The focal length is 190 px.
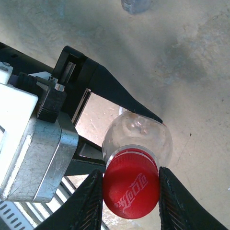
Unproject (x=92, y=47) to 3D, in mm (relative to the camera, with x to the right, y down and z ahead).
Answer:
(-40, -118, 332)

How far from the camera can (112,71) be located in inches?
13.08

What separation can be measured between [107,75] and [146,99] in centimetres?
19.6

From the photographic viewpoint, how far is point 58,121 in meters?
0.098

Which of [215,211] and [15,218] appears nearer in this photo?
[215,211]

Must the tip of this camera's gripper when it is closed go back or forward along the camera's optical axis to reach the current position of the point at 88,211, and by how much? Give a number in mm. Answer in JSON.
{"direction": "back", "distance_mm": 27}

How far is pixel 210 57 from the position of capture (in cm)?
31.2

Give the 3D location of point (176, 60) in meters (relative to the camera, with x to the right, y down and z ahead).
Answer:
(0.106, -0.095, 0.319)

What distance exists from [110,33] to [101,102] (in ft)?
0.397

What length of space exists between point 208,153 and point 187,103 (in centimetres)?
9.8

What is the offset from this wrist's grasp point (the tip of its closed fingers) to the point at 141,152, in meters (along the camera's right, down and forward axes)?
(0.007, -0.011, 0.009)

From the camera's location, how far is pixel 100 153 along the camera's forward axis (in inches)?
8.03

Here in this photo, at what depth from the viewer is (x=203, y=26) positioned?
1.013 feet

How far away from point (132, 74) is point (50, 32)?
0.164m

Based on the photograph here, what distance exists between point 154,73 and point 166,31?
0.246ft

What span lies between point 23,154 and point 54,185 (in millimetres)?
24

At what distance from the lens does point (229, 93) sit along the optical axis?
1.031 feet

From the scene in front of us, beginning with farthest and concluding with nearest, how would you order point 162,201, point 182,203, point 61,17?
1. point 61,17
2. point 162,201
3. point 182,203

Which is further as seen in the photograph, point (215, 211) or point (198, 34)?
point (215, 211)

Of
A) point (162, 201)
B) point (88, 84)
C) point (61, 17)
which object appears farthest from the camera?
point (61, 17)

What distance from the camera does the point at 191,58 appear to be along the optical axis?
316 mm

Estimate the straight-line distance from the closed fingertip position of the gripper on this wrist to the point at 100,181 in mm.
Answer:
18

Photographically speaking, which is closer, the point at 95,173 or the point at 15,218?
the point at 95,173

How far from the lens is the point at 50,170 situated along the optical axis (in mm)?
93

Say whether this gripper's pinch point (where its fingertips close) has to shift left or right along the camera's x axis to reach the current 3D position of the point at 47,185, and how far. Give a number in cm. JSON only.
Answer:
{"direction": "left", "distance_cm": 4.2}

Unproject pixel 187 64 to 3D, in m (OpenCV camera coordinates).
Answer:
(0.126, -0.089, 0.317)

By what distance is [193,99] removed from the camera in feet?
1.055
